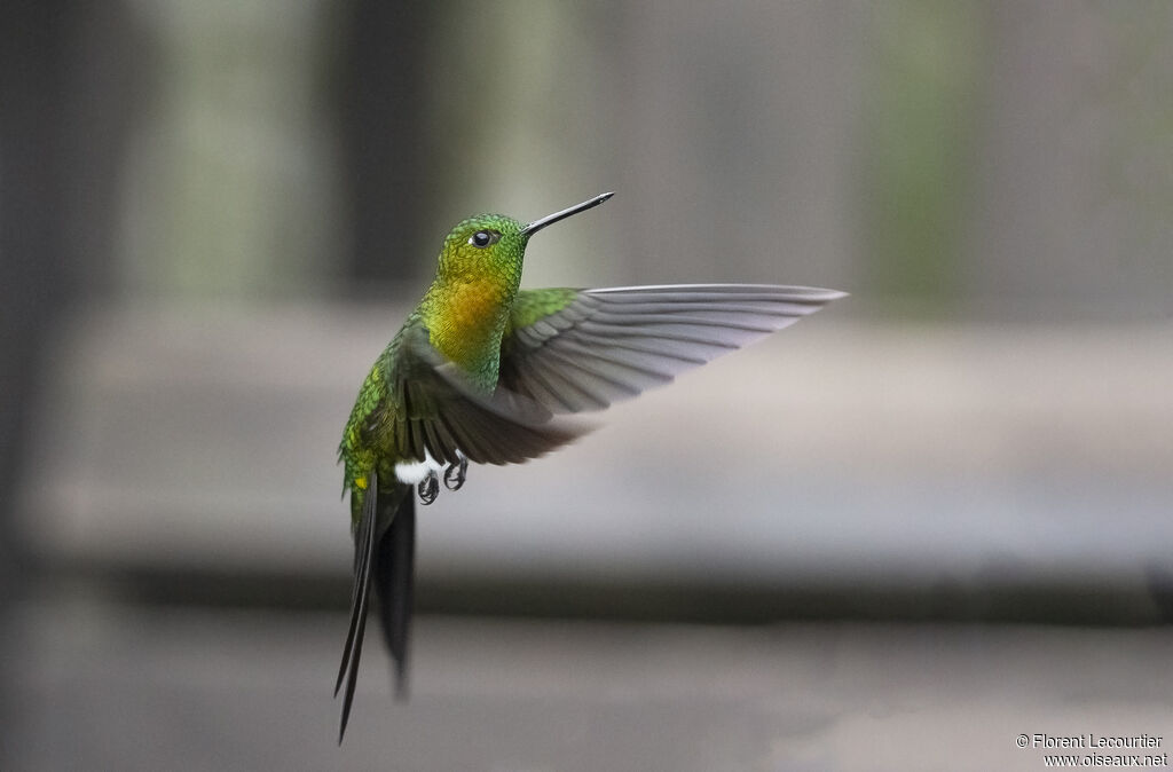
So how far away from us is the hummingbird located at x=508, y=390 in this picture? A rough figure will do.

Roughly 41cm from the viewpoint.

